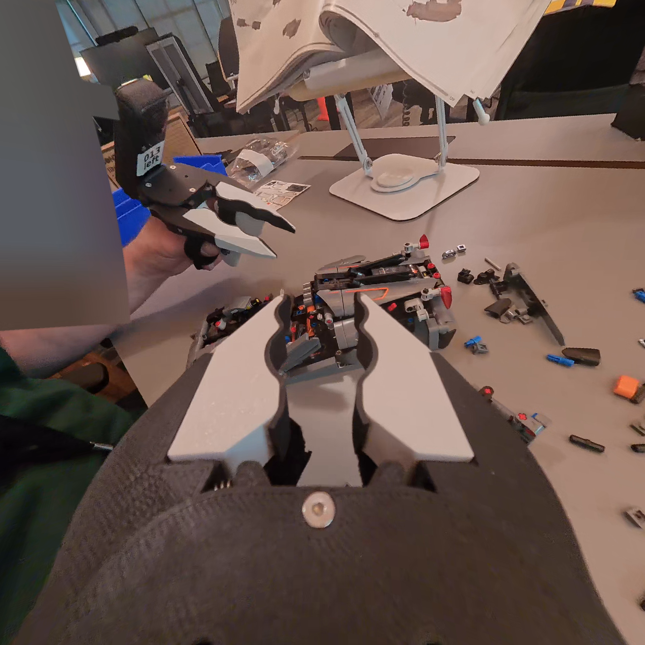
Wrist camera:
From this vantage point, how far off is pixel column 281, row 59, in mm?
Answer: 390 millimeters
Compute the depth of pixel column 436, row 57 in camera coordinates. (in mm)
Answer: 270 millimeters
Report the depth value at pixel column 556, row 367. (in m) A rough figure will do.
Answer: 0.21 meters
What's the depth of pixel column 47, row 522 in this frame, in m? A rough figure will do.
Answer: 0.18 meters
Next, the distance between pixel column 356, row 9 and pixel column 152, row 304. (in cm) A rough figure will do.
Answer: 46 centimeters
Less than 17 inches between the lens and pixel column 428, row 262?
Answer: Yes
